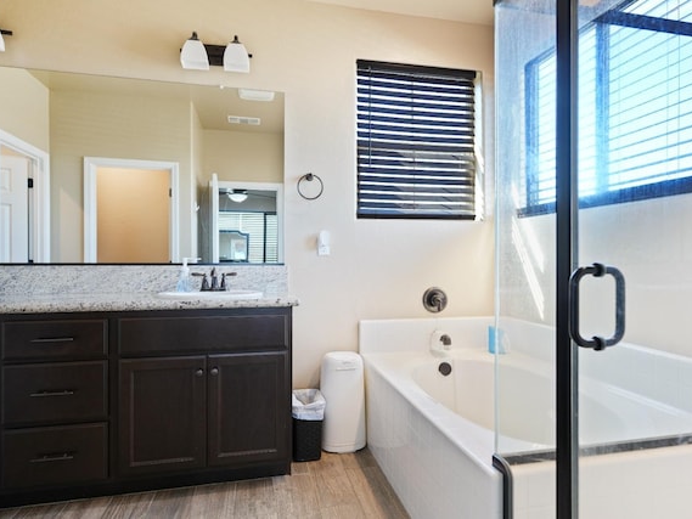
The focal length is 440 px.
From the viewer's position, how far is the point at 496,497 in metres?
1.29

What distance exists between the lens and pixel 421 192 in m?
2.85

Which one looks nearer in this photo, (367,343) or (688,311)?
(688,311)

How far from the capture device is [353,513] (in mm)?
1844

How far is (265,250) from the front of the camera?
258 centimetres

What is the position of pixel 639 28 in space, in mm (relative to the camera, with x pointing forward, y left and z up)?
(1230, -840, 662)

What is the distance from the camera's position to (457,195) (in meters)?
2.91

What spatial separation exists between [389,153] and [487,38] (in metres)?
1.06

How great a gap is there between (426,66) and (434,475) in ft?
7.89

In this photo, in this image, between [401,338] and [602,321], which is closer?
[602,321]

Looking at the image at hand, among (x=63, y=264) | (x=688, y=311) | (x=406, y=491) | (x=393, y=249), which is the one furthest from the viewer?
(x=393, y=249)

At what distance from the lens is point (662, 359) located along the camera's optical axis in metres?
1.21

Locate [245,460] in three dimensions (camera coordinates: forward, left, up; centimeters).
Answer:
(204, 47, -93)

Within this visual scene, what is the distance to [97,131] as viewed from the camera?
240 cm

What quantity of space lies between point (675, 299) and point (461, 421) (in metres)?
0.83

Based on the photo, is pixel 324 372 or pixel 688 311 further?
pixel 324 372

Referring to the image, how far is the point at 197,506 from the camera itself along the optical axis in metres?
1.90

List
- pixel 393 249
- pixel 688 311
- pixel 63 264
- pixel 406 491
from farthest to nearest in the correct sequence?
pixel 393 249 > pixel 63 264 > pixel 406 491 > pixel 688 311

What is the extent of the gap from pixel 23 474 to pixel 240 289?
4.02ft

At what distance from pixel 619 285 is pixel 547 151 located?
1.54 ft

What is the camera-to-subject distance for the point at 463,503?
141 centimetres

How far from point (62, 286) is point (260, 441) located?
135cm

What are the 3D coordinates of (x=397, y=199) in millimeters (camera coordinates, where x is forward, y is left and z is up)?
(2800, -331, 384)
